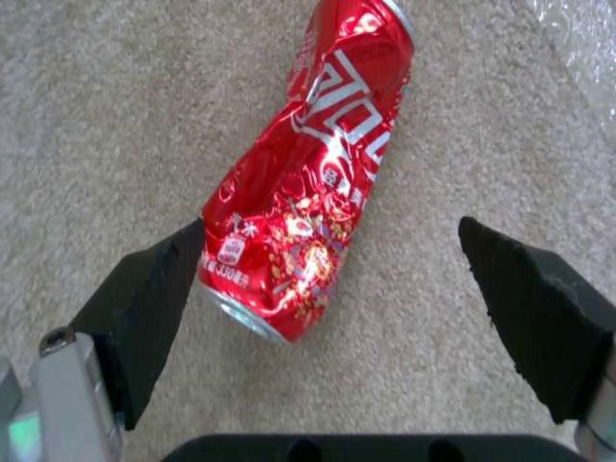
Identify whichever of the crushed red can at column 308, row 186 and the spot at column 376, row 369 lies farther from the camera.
spot at column 376, row 369
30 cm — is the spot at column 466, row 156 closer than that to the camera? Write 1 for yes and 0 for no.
1
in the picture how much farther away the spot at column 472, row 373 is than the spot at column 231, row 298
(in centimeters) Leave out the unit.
6.0
